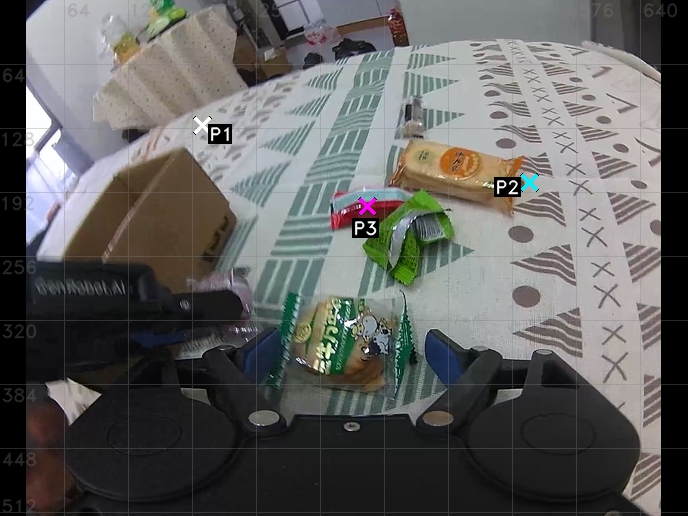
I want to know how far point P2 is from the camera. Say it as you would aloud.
nineteen centimetres
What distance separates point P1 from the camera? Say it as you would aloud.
fifty-one centimetres
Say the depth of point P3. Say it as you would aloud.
twenty-one centimetres
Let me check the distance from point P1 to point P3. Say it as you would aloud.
fifty-one centimetres
